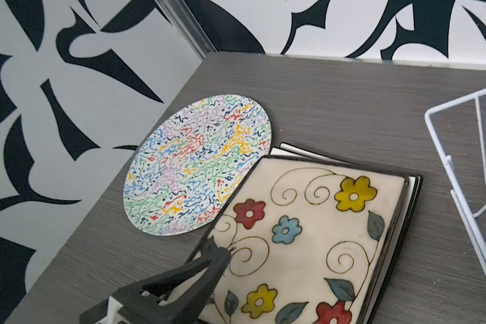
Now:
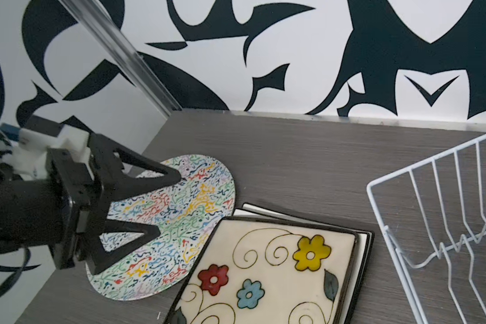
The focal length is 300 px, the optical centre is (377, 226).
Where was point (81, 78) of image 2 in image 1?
[118, 9]
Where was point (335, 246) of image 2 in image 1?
[382, 188]
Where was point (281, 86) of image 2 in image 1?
[321, 23]
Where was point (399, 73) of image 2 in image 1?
[457, 3]
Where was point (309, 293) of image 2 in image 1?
[351, 233]
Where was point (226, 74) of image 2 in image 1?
[263, 10]
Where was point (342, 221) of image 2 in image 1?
[386, 166]
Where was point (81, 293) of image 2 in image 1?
[119, 227]
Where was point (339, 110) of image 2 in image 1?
[383, 52]
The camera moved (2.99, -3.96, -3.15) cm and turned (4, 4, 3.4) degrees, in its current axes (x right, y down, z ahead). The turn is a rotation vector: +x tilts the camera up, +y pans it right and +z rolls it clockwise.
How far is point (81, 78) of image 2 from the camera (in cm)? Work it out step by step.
Same point in image 1: (118, 9)
Lens distortion: small, but non-square pixels can throw off triangulation
Depth ≈ 54.4 cm
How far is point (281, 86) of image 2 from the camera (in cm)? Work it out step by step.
Same point in image 1: (321, 23)
Lens distortion: small, but non-square pixels can throw off triangulation
Depth ≈ 56.4 cm
